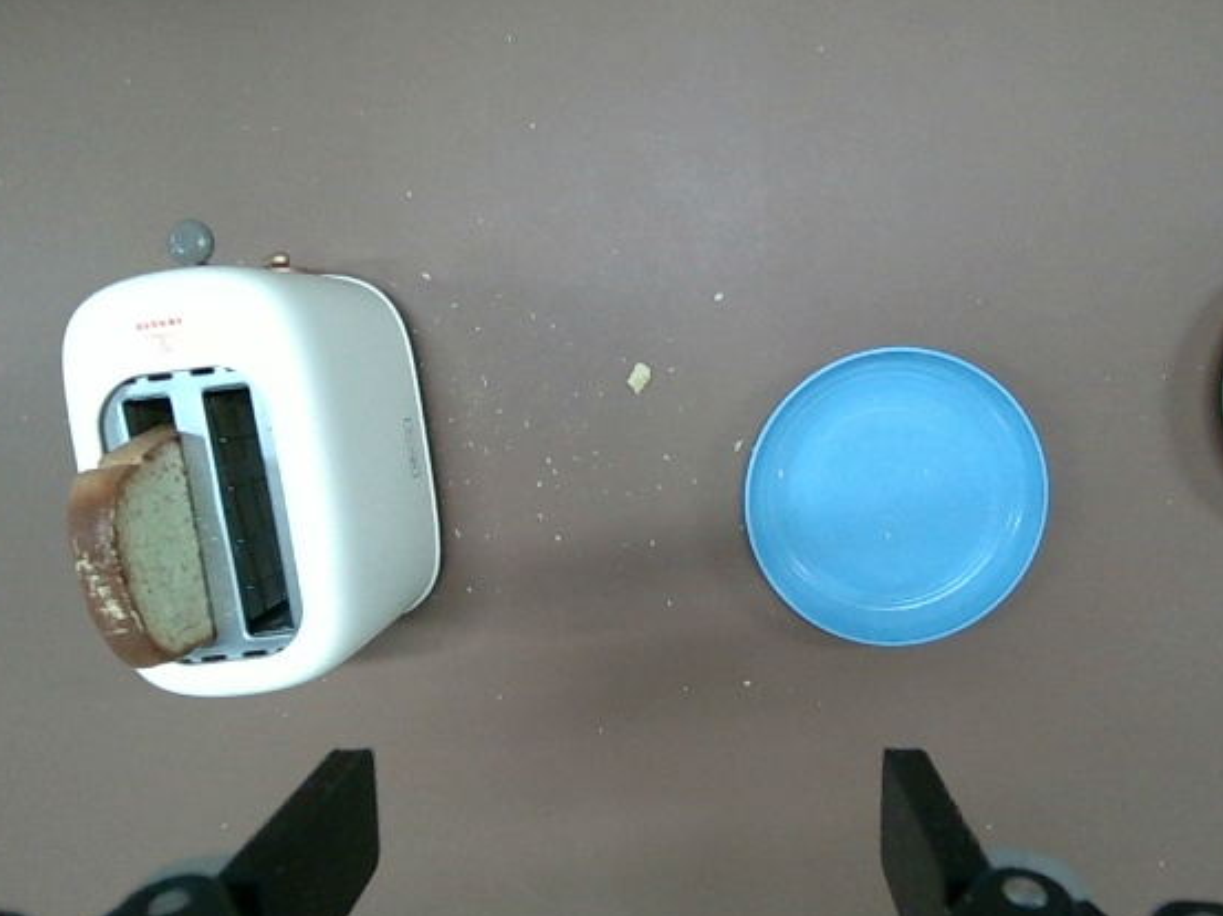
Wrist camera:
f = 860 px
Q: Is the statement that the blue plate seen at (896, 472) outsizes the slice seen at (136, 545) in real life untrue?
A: no
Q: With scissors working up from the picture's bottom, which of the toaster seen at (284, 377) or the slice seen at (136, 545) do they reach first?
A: the slice
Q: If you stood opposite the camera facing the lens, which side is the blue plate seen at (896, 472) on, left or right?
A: left
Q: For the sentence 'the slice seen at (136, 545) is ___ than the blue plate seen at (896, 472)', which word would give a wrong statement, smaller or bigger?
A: bigger
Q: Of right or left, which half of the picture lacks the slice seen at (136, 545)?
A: right
